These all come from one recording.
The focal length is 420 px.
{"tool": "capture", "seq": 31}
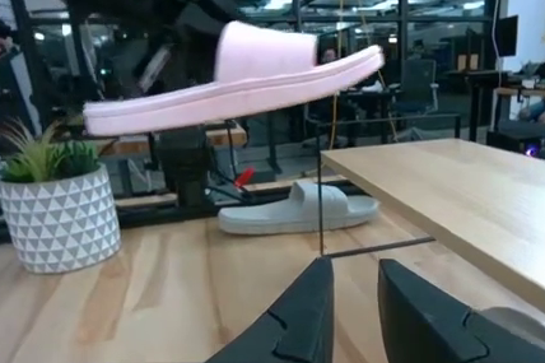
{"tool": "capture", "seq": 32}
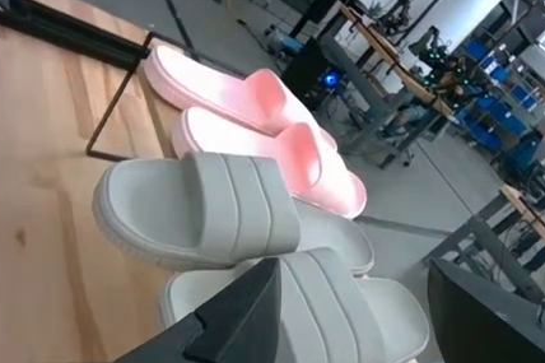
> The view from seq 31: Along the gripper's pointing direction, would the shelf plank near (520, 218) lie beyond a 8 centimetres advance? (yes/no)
yes
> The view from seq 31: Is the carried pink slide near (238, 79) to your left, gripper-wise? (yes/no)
yes
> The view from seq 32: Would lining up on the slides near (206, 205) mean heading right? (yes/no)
no
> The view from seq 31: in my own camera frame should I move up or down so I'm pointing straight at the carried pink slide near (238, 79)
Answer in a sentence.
Shift up, then it points at the carried pink slide near (238, 79).
